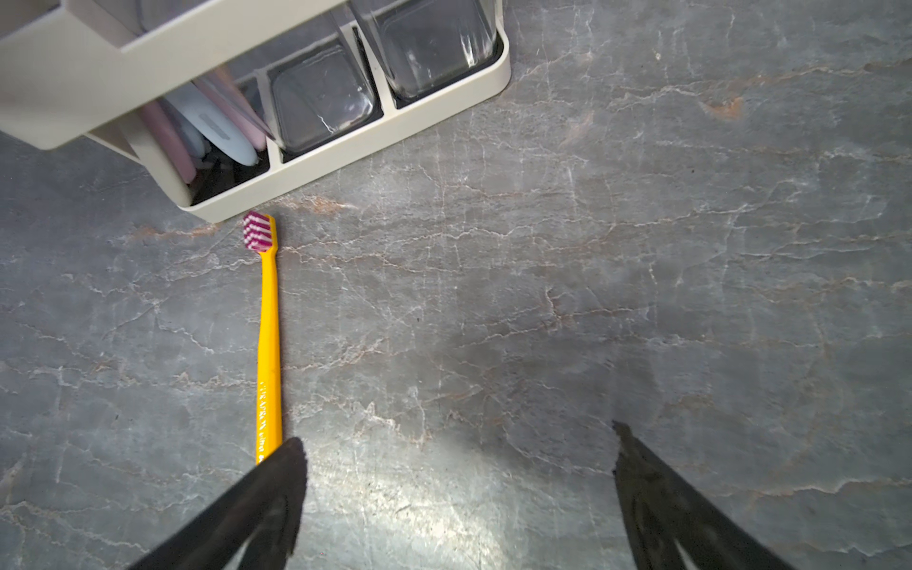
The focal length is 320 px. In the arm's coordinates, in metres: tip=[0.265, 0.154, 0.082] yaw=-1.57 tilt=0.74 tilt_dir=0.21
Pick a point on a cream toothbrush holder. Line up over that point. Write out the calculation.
Cream toothbrush holder: pixel (345, 148)
Spot straight below the gripper: (484, 421)
Gap right in the picture ≈ -0.084 m
Gap up in the picture ≈ 0.146 m
Picture right, in the arm's axes = (cos(yaw), sin(yaw)) = (cos(-1.57), sin(-1.57)) = (0.001, -1.000)
Picture up, in the arm's axes = (-sin(yaw), cos(yaw)) = (1.000, 0.001)
Move = gap right × picture right + gap up × picture up = -0.084 × (0.001, -1.000) + 0.146 × (1.000, 0.001) = (0.146, 0.084) m
Goal = tip + move = (0.265, 0.154) + (0.146, 0.084) = (0.411, 0.238) m
Length of the move = √(0.146² + 0.084²) = 0.168 m
Lined up already (within 0.02 m)? 0.168 ≥ 0.02, so no
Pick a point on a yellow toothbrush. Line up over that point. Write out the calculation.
Yellow toothbrush: pixel (269, 345)
Spot straight below the gripper: (484, 421)
Gap right in the picture ≈ -0.124 m
Gap up in the picture ≈ 0.034 m
Picture right, in the arm's axes = (cos(yaw), sin(yaw)) = (cos(-1.57), sin(-1.57)) = (0.001, -1.000)
Picture up, in the arm's axes = (-sin(yaw), cos(yaw)) = (1.000, 0.001)
Move = gap right × picture right + gap up × picture up = -0.124 × (0.001, -1.000) + 0.034 × (1.000, 0.001) = (0.034, 0.124) m
Goal = tip + move = (0.265, 0.154) + (0.034, 0.124) = (0.299, 0.278) m
Length of the move = √(0.034² + 0.124²) = 0.129 m
Lined up already (within 0.02 m)? 0.129 ≥ 0.02, so no
